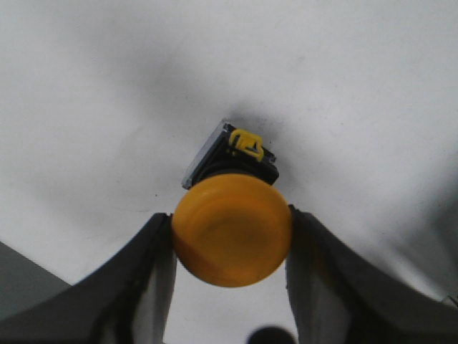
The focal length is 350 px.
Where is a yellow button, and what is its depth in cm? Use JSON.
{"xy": [231, 221], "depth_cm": 11.1}
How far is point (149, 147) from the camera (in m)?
0.176
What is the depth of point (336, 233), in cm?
19.6
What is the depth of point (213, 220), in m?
0.110
